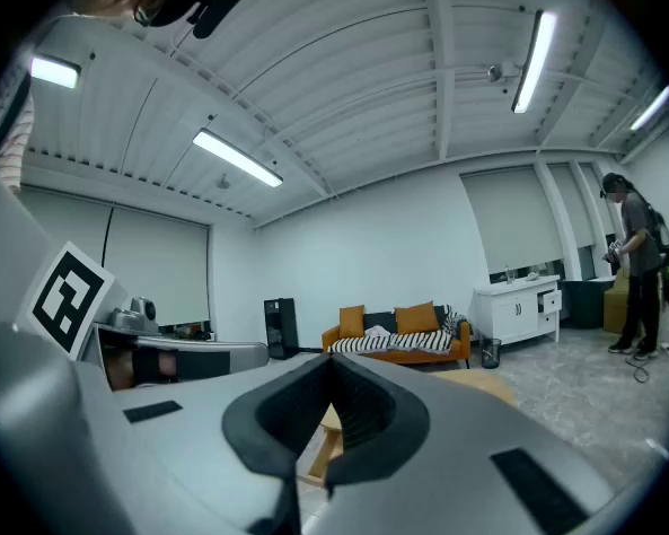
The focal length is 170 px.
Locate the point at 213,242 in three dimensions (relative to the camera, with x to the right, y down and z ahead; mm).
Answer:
(-2177, -471, 2696)

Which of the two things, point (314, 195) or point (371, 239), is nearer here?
point (371, 239)

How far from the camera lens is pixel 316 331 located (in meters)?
2.832

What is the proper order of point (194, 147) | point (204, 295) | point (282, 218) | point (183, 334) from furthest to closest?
point (282, 218)
point (204, 295)
point (183, 334)
point (194, 147)

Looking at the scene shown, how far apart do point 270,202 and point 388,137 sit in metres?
2.296

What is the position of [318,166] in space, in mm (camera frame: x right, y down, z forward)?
(-229, -1496, 2321)

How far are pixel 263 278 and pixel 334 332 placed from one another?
199.8 cm

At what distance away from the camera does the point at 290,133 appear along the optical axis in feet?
5.507

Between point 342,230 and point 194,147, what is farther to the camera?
point 342,230

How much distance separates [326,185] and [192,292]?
2.907 metres

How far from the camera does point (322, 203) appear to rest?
3006mm

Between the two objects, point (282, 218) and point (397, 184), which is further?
point (282, 218)

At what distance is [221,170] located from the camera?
1971 millimetres

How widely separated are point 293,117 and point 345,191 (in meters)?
1.495

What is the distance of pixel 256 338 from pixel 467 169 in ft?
15.663

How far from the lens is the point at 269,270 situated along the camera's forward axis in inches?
131.99

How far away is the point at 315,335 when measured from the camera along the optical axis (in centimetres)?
283.0

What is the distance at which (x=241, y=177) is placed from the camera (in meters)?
2.221

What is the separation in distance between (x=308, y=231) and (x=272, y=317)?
164.1 centimetres

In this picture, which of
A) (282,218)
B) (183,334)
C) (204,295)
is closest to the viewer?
(183,334)

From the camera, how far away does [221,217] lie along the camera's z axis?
2.830m

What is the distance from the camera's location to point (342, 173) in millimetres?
2537

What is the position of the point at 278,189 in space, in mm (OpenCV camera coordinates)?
(-947, -1331, 2672)
